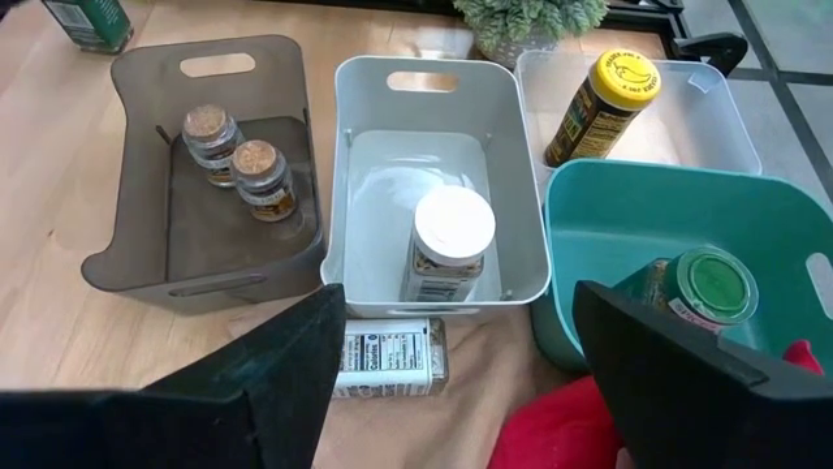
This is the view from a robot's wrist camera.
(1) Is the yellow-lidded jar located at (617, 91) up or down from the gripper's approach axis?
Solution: up
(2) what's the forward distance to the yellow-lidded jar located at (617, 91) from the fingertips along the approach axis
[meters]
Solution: 0.215
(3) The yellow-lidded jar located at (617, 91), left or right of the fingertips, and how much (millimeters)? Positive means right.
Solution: +131
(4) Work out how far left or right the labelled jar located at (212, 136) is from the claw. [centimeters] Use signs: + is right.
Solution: -15.9
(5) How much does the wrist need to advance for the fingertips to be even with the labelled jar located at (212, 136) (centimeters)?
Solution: 21.7
